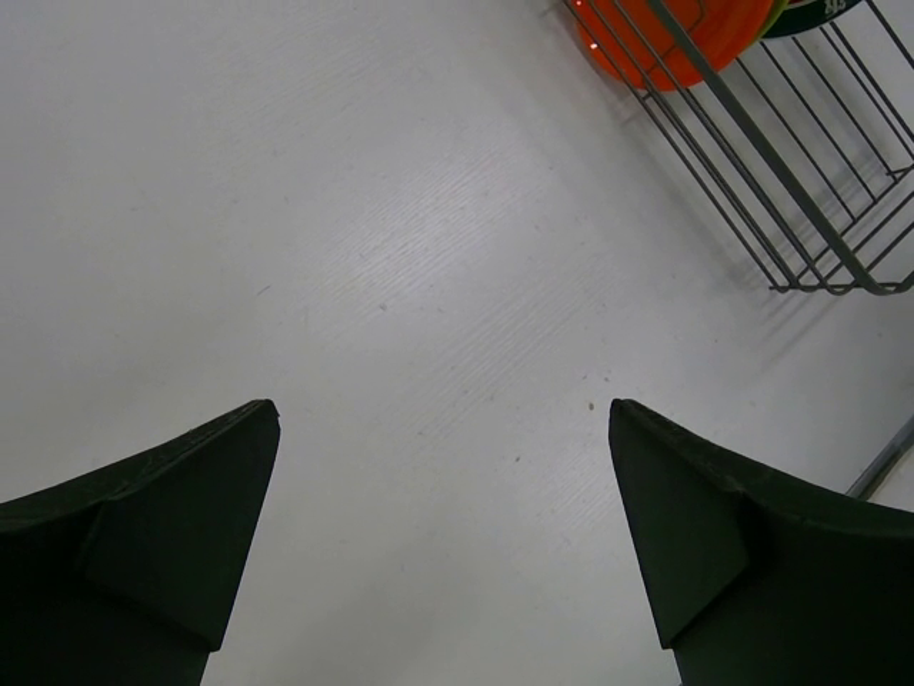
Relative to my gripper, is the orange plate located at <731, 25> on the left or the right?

Pretty sure it's right.

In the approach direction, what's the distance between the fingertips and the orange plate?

Roughly 31.8 centimeters.

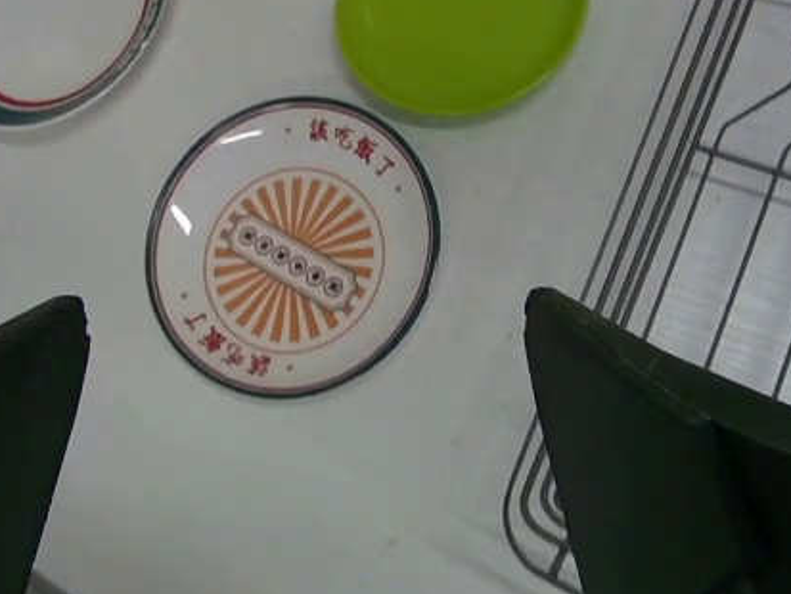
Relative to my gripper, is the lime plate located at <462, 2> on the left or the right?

Pretty sure it's right.

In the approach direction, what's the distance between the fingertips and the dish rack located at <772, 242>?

Roughly 15.0 centimeters.

